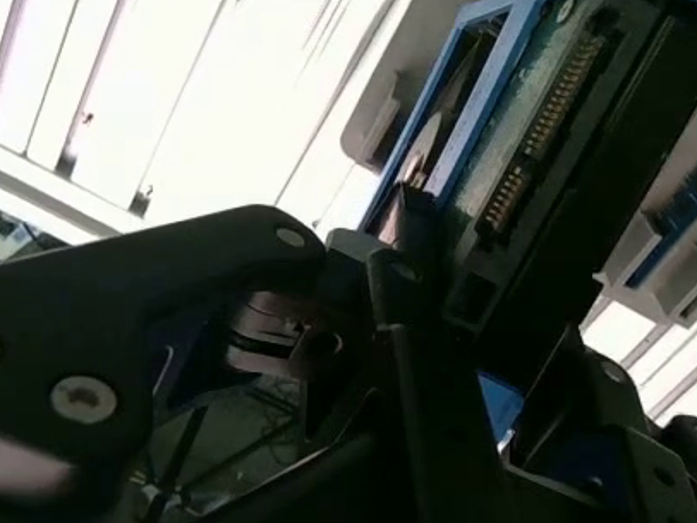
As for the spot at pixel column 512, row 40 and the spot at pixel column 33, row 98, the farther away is the spot at pixel column 33, row 98.
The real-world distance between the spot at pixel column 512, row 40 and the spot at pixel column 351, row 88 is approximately 18 cm.
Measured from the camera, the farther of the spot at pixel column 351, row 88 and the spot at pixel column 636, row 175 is the spot at pixel column 351, row 88.
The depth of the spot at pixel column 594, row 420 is 11 cm.
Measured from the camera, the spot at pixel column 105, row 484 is 7 cm away.
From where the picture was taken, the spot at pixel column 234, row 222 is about 11 cm away.
